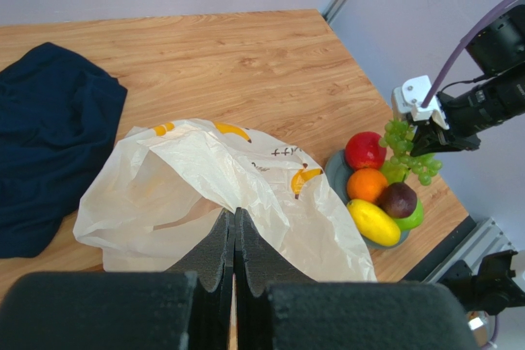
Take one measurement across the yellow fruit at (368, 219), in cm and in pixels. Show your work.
True span ≈ 10.9 cm
Edge pixels: (349, 202), (396, 243)
Apparent span = √((396 - 349)² + (243 - 202)²) = 62 px
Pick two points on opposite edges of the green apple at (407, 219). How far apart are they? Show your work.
True span ≈ 5.7 cm
Edge pixels: (399, 227), (422, 208)
Apparent span = √((422 - 399)² + (227 - 208)²) = 30 px
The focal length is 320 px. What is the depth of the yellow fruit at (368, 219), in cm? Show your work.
Depth = focal length · true span / apparent span = 320 · 10.9 / 62 = 56.3 cm
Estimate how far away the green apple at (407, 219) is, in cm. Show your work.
Depth = focal length · true span / apparent span = 320 · 5.7 / 30 = 60.8 cm
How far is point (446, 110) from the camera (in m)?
0.434
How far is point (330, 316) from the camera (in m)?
0.031
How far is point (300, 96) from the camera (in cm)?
72.8
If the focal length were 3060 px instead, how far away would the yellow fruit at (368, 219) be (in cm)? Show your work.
Depth = focal length · true span / apparent span = 3060 · 10.9 / 62 = 538.0 cm
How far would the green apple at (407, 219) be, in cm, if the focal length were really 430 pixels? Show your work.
Depth = focal length · true span / apparent span = 430 · 5.7 / 30 = 81.7 cm
